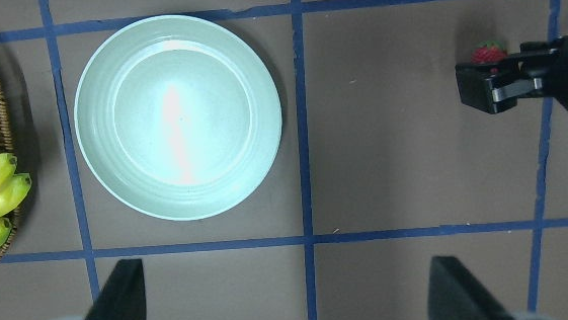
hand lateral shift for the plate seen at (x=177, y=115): left: 9 cm
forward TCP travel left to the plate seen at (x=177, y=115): 31 cm
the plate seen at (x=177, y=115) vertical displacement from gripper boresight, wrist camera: up: 1 cm
